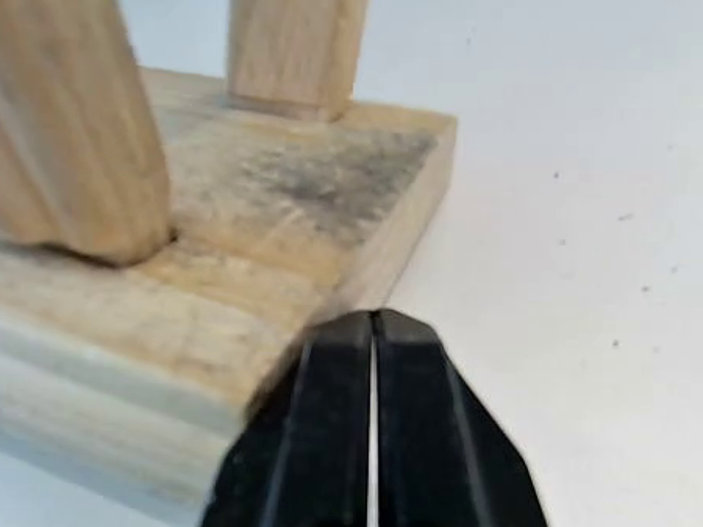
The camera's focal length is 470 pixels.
the surface at <656, 294> or the surface at <117, 263> in front	The surface at <117, 263>.
est. distance the surface at <678, 423> to the surface at <146, 138>	13.5 cm.
the surface at <13, 255> camera distance	9.3 cm.
straight-line distance the surface at <13, 255> to the surface at <656, 294>	16.1 cm.
the surface at <144, 438> depth	8.5 cm.
